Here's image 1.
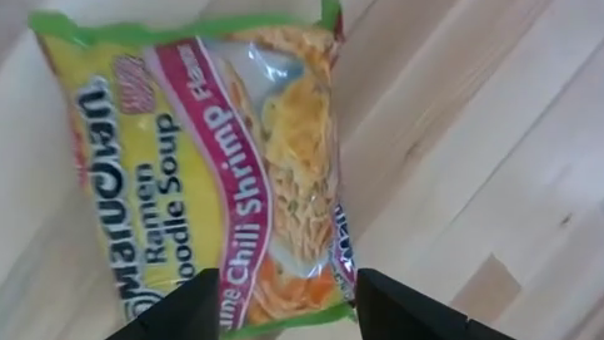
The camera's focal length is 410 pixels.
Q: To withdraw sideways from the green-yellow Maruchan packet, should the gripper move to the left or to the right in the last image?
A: Right.
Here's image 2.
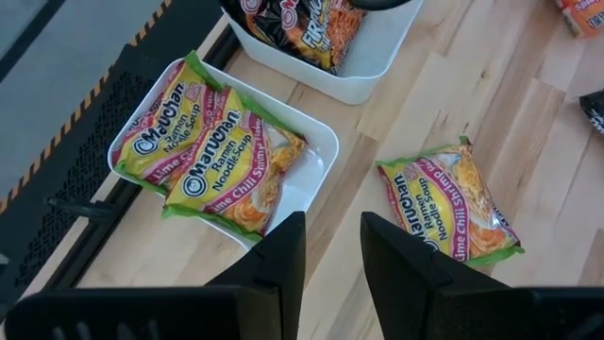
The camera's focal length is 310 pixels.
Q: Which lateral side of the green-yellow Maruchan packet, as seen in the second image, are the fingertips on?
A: Left.
